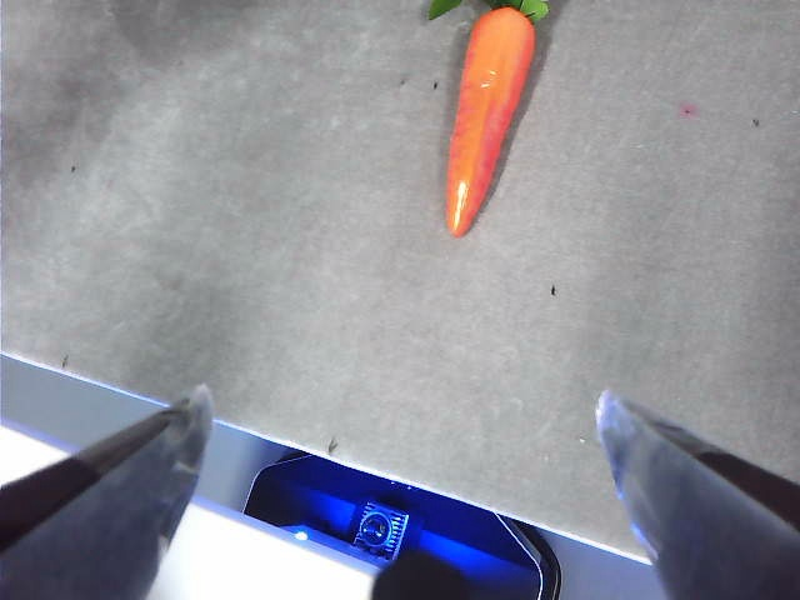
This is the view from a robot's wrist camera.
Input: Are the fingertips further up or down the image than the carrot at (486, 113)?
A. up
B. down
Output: B
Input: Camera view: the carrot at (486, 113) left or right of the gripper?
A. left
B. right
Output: B
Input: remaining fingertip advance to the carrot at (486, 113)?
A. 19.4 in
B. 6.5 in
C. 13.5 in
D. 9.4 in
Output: D
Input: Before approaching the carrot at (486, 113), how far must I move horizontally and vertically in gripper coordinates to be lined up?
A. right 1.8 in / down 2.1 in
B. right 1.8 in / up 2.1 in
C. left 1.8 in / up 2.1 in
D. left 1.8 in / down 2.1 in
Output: B
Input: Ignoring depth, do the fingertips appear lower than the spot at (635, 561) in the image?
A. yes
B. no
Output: B
